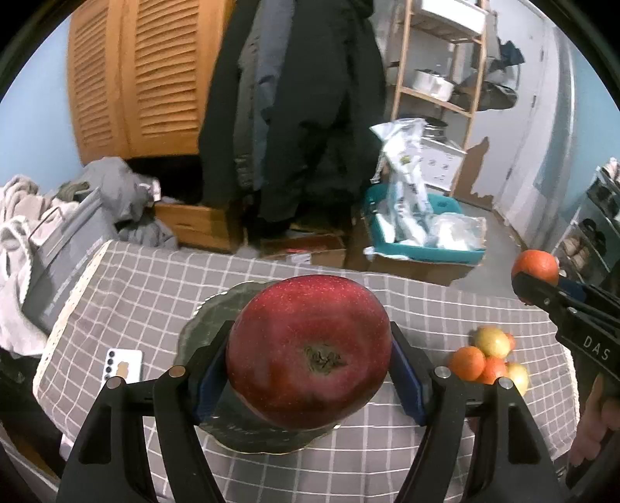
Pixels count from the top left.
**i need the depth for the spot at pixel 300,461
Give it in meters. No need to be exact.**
0.21 m

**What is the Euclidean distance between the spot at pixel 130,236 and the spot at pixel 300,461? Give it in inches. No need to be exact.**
32 in

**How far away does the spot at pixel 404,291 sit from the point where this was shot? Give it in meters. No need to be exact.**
0.40 m

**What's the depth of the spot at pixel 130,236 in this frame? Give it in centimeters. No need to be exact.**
65 cm

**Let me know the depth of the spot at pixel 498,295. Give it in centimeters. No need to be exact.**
92 cm

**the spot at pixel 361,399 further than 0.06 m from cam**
yes

